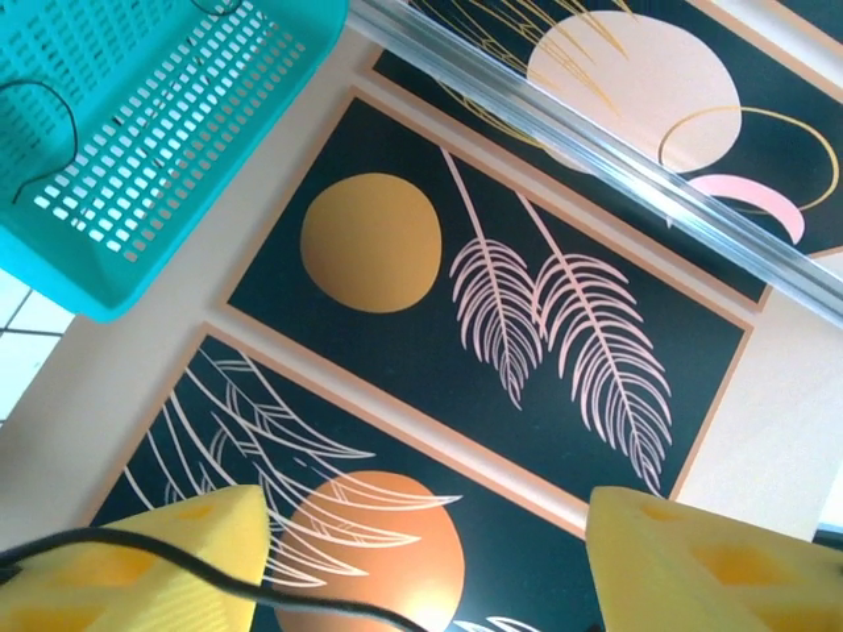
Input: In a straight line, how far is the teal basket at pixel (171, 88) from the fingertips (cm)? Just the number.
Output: 44.4
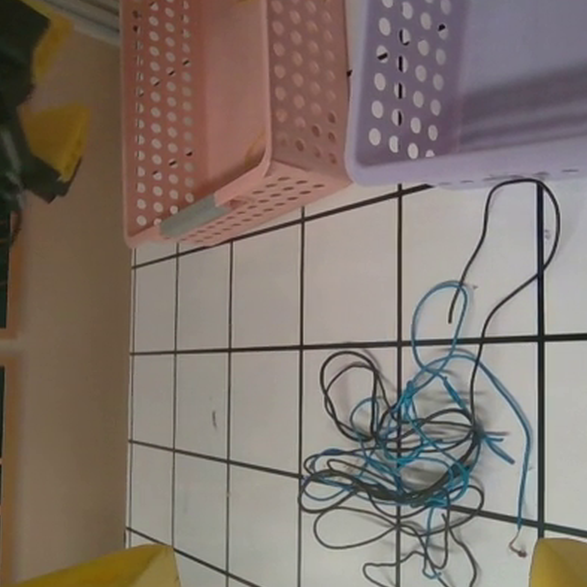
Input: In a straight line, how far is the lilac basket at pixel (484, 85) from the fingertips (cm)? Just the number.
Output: 32.4
